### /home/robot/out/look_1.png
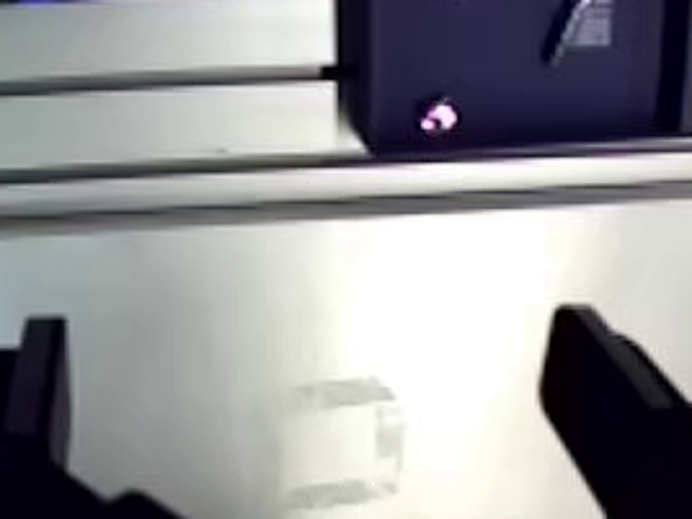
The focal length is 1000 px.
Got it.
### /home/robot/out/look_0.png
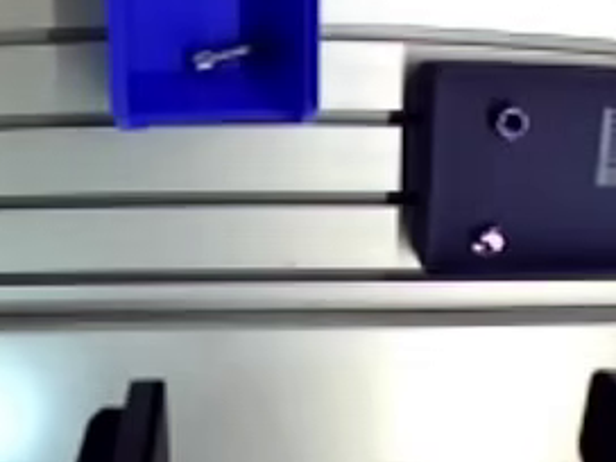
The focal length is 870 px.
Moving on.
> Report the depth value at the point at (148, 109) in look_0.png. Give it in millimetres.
451 mm
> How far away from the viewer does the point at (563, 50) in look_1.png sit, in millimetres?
542 mm
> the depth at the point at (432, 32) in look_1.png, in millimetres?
526 mm
